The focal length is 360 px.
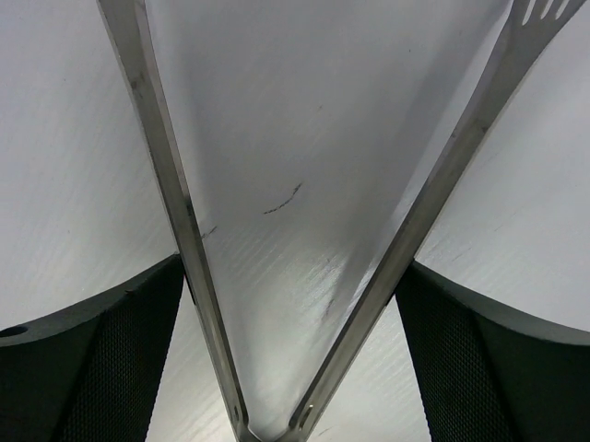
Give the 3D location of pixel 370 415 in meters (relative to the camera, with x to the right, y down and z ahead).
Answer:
(0.038, 0.100, 0.186)

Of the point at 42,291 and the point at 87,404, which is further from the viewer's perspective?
the point at 42,291

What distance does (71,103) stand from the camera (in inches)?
4.99

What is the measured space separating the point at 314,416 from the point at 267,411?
24 millimetres

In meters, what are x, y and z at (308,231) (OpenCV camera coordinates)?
(0.005, 0.003, 0.146)

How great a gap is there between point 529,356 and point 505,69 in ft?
0.327

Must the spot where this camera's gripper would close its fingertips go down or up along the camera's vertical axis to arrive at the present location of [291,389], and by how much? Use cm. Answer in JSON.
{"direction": "down", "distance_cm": 6.4}

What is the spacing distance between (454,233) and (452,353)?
0.199ft

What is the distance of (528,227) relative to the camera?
0.145 meters

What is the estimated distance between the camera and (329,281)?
0.507 feet

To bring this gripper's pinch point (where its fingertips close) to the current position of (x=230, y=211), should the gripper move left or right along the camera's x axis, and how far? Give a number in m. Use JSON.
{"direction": "left", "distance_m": 0.023}

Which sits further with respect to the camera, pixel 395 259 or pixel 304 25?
pixel 395 259

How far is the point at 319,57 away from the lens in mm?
121

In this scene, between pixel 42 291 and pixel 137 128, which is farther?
pixel 42 291

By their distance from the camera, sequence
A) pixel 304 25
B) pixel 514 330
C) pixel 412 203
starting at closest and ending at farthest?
pixel 514 330
pixel 304 25
pixel 412 203

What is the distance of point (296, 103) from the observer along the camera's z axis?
12.7 cm

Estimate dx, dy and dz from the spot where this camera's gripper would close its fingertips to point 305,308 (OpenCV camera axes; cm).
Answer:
(0.8, 1.9, 1.1)

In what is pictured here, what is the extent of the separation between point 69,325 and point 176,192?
69 millimetres

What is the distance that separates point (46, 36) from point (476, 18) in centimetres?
14.2

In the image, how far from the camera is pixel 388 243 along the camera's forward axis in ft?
0.484

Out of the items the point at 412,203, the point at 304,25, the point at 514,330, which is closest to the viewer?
the point at 514,330

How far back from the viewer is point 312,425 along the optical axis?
0.189m

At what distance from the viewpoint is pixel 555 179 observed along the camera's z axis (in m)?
0.137

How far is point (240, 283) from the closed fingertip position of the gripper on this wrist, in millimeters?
23

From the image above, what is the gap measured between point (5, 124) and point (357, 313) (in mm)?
156

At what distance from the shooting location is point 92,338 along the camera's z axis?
0.082 metres

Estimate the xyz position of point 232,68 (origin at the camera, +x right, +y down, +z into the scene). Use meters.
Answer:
(-0.021, -0.053, 0.123)
